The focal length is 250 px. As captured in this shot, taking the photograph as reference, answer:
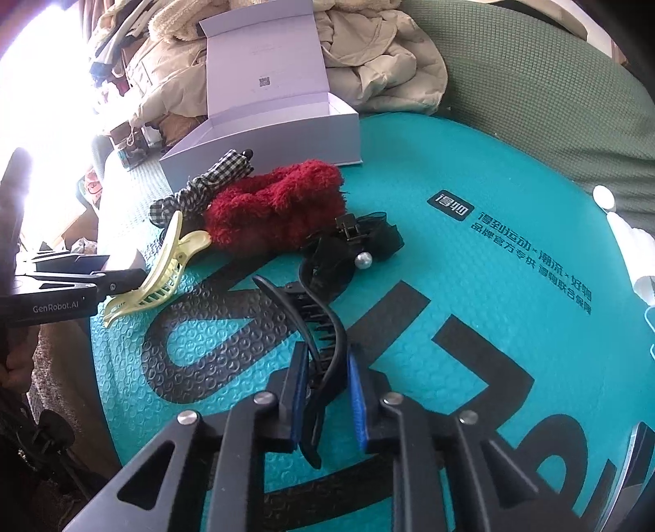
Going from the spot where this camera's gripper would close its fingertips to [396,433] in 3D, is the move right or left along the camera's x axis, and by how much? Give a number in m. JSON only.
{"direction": "right", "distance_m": 0.019}

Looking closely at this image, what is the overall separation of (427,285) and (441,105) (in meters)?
0.49

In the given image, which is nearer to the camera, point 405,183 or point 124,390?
point 124,390

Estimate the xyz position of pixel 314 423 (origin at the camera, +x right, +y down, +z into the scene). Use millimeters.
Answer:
(-5, 66, 105)

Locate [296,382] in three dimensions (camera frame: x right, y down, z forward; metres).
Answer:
(-0.010, 0.034, 0.081)

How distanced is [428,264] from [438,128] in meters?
0.34

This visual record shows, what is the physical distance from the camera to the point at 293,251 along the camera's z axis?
0.19 metres

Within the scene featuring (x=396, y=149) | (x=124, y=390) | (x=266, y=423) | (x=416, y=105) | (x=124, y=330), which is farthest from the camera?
(x=416, y=105)

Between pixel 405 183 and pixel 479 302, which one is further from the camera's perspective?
pixel 405 183

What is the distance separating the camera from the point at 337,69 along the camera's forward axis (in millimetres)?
360

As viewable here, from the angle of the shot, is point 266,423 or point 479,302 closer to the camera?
point 266,423

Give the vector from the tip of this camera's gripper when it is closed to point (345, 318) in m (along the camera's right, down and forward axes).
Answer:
(0.011, -0.015, 0.020)

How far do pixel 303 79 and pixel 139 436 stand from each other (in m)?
0.53

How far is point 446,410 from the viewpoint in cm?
10.6

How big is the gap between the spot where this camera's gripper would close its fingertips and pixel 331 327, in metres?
0.01

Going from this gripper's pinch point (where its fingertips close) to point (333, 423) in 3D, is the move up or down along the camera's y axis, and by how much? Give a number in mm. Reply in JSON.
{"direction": "down", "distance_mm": 33}

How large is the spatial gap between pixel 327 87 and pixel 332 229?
0.36 meters

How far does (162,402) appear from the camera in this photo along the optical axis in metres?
0.12

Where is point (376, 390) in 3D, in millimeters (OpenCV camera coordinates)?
(17, 36, 78)

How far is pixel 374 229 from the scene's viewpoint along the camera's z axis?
0.16 meters

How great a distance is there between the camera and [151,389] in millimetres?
123

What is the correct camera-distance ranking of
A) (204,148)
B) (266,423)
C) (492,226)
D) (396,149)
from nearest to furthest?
(266,423) < (492,226) < (204,148) < (396,149)

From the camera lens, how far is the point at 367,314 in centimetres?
14.9

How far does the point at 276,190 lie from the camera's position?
165 millimetres

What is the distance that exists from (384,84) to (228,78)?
0.29 meters

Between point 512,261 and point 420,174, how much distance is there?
0.14m

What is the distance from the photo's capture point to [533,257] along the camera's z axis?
16.2 centimetres
